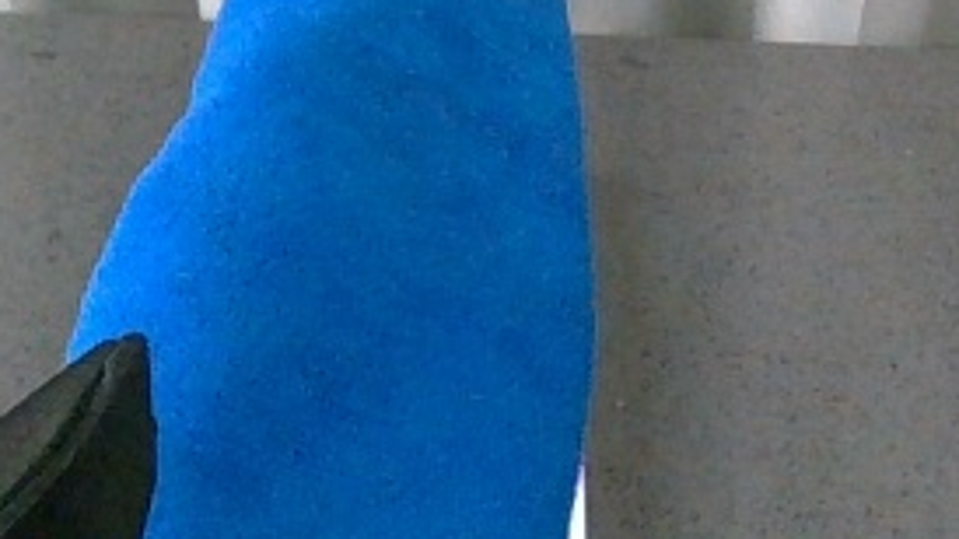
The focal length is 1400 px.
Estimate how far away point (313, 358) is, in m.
0.29
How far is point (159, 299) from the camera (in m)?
0.29
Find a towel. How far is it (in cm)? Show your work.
Position in the image: (379, 260)
Opposite edges: (112, 233), (592, 284)
Apparent size = sqrt((592 - 112)^2 + (284 - 233)^2) = 483 px
Real size: about 11.6 cm
Distance = focal length * real size / apparent size = 1400 * 11.6 / 483 = 33.6 cm
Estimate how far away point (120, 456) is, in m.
0.09
